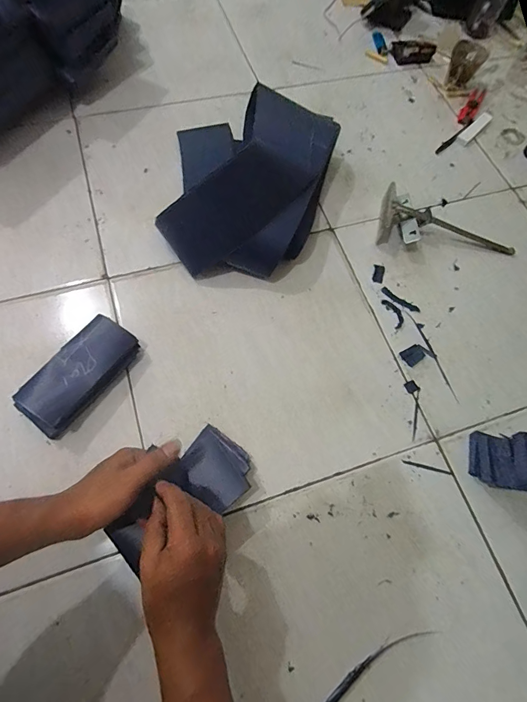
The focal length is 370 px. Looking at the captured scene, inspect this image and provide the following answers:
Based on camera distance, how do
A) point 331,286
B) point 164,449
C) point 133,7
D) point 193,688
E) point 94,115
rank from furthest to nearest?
point 133,7 > point 94,115 > point 331,286 > point 164,449 > point 193,688

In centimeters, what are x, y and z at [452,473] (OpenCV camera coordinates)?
(26.7, 17.3, 52.5)

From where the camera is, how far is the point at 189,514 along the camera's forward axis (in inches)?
13.67

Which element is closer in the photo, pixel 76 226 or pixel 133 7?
pixel 76 226

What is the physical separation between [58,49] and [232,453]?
78.6 centimetres

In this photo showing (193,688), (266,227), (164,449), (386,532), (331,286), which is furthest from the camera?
(331,286)

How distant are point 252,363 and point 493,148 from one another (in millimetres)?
703

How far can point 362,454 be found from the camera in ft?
1.731

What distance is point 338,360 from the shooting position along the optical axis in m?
0.580

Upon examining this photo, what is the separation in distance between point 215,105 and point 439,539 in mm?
893

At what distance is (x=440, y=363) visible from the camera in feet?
1.913

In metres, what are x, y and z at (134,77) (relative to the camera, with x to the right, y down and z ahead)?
(-0.274, -0.582, 0.792)

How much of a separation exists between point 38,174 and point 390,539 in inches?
32.75

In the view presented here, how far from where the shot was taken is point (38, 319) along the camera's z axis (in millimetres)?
573

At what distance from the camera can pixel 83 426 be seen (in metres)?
0.517

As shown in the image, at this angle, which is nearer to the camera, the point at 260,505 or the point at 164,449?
the point at 164,449

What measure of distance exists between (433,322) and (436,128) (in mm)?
479

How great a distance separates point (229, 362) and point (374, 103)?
2.246 feet

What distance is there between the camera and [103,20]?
2.333 ft

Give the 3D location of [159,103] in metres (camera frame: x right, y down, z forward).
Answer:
(-0.221, -0.526, 0.790)

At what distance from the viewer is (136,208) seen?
664 mm

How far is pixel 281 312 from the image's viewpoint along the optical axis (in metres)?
0.606

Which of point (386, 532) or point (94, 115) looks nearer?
point (386, 532)
